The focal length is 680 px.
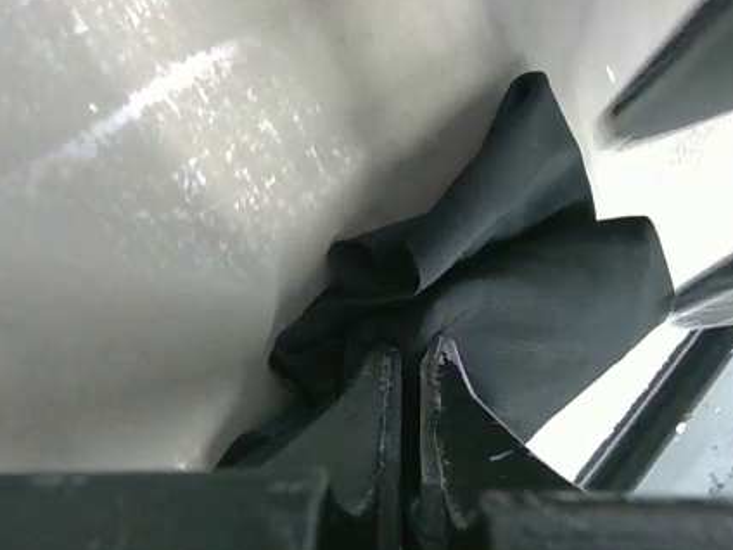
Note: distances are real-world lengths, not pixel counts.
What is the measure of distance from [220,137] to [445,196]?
0.050 metres

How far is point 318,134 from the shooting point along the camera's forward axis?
133mm

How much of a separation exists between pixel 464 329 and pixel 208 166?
0.206 feet

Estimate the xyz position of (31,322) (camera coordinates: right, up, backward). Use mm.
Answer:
(-53, -7, -109)

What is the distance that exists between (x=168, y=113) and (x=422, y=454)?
0.069m

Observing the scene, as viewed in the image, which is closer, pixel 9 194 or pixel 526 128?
pixel 9 194

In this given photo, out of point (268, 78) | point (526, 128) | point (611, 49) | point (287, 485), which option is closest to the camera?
point (287, 485)

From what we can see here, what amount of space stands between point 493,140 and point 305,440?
90 millimetres

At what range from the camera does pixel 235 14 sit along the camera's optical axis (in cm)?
11.6

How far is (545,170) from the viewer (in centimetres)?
15.5

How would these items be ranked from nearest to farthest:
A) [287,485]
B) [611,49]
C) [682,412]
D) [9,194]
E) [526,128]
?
[287,485] → [9,194] → [526,128] → [611,49] → [682,412]

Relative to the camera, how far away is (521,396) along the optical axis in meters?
0.157

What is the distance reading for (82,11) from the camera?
10.2 centimetres

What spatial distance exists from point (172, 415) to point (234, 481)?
0.329 ft

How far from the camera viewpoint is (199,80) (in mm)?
115

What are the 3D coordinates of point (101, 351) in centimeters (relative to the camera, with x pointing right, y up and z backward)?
(-4.5, -1.3, -11.7)

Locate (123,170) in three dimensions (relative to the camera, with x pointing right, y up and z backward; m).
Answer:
(-0.039, 0.017, -0.112)

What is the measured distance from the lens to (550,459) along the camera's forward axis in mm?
219

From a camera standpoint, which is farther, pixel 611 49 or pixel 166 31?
pixel 611 49

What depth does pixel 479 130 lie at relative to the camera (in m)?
0.160

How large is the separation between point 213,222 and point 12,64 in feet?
0.130

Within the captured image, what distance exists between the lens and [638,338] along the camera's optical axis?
169mm

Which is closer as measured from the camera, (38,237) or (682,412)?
(38,237)
